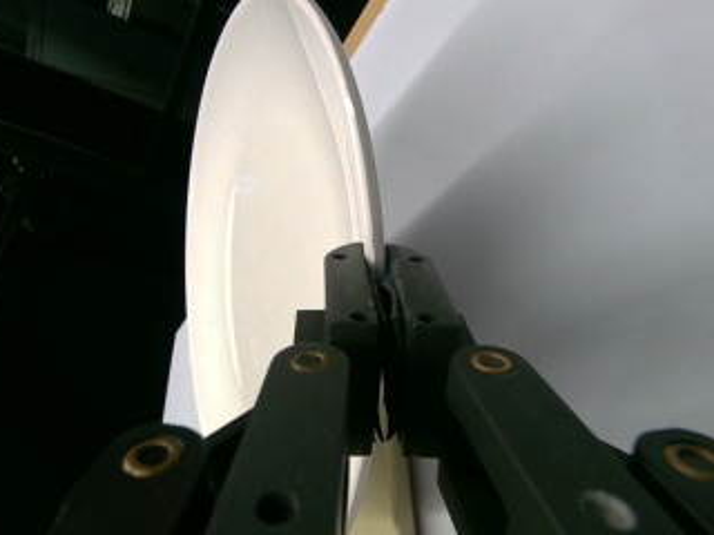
The depth at the white table at (616,224) is 0.147 meters.
As for point (391,268) and point (500,137), the farther away is point (500,137).
Relative to the camera, point (563,183) sits at a depth of 0.169 meters.
From the viewpoint, point (139,43) is farther than point (645,406) by approximately 1.468 meters.
The segment joining the white table at (616,224) and the plate at (273,201) has a length of 0.130 meters.
